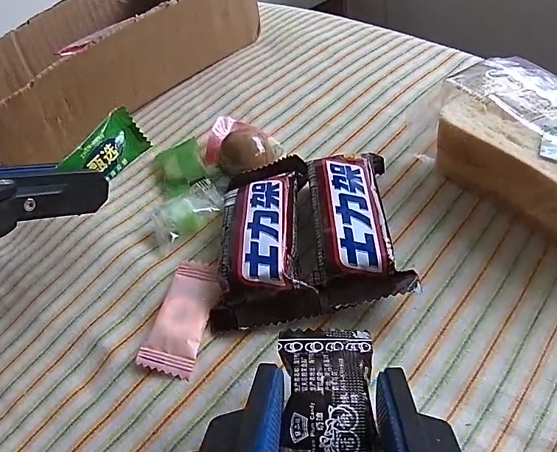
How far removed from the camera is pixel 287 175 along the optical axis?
193 mm

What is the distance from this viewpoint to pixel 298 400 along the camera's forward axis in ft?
0.356

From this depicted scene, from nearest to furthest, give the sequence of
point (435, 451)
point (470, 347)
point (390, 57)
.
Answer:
point (435, 451), point (470, 347), point (390, 57)

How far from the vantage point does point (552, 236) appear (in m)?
0.164

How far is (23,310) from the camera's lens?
7.44 inches

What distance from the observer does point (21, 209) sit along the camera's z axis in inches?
5.79

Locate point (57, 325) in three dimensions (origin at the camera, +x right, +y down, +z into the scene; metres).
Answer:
(-0.099, 0.042, 0.180)

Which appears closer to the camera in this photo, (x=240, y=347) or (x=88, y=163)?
(x=240, y=347)

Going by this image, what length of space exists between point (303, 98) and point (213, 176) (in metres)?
0.079

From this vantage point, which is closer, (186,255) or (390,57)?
(186,255)

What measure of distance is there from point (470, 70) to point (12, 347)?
0.246 meters

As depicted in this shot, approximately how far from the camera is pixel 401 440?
0.272 ft

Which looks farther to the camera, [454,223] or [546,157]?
[454,223]

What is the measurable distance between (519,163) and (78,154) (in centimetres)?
18.3

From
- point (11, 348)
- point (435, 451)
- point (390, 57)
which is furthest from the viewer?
point (390, 57)

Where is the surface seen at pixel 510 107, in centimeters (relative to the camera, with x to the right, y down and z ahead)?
(10.2, -5.5, 18.0)

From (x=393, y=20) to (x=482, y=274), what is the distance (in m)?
0.681

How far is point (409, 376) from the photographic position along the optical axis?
0.144 metres

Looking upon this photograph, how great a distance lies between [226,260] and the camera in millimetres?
170

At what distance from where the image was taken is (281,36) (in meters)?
0.331

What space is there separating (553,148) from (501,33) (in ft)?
1.785

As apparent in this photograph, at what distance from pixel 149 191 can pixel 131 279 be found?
59 millimetres

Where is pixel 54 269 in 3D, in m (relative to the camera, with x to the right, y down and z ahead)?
(-0.110, 0.019, 0.203)
